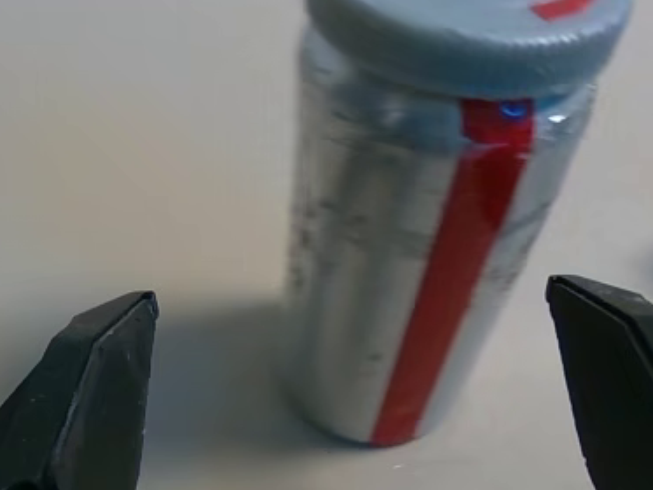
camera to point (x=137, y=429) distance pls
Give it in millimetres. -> 103 mm.
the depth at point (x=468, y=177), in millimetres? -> 103 mm.
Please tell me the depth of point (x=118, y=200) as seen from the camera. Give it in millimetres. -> 198 mm.
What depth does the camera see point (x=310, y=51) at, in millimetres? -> 105 mm.
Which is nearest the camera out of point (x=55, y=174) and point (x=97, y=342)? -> Point (x=97, y=342).
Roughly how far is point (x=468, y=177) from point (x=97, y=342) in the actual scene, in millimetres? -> 58 mm.
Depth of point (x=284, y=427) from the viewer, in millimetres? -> 157 mm.
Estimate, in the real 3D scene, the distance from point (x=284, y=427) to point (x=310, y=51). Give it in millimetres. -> 88 mm.
